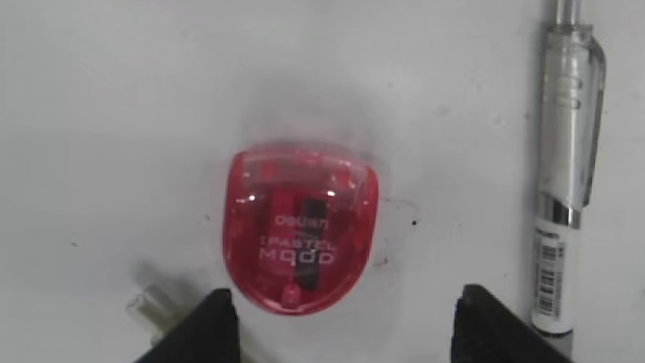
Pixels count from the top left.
### Is the grey pen at x=574, y=56 to the gripper's left or to its right?
Right

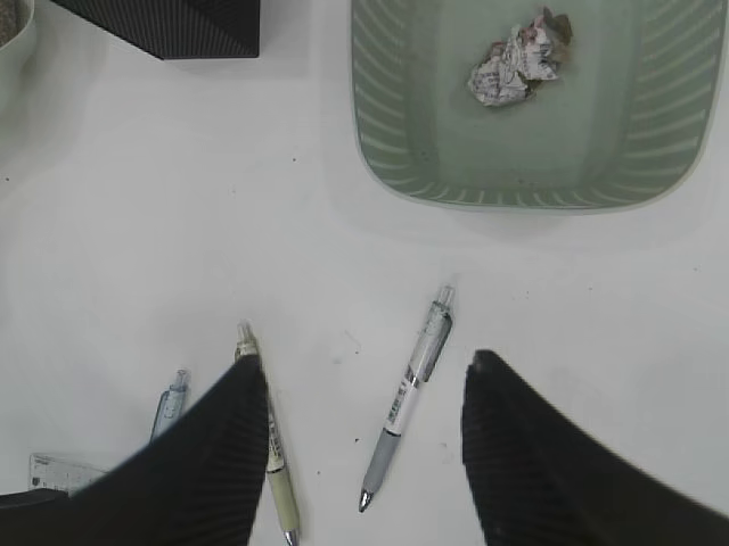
### Is the pen holder at x=173, y=29 to the gripper's left or to its right?
Left

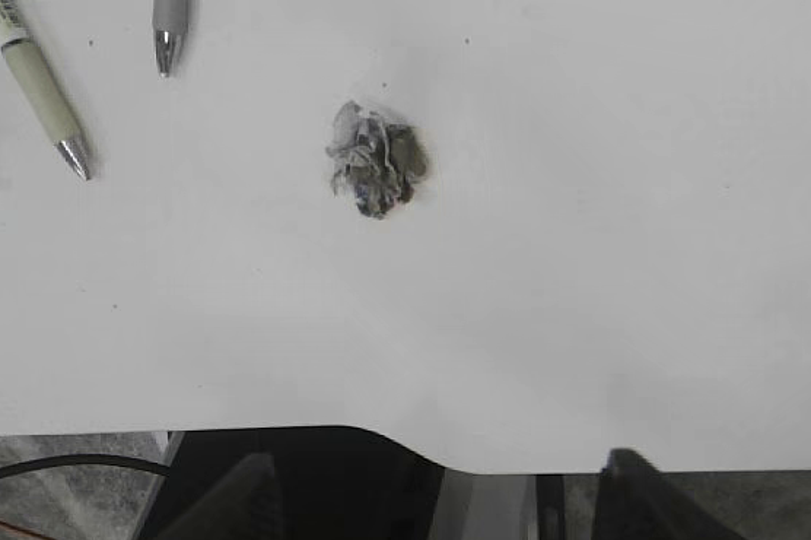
### Is the grey pen at x=26, y=64 to the gripper's left or to its right?
Left

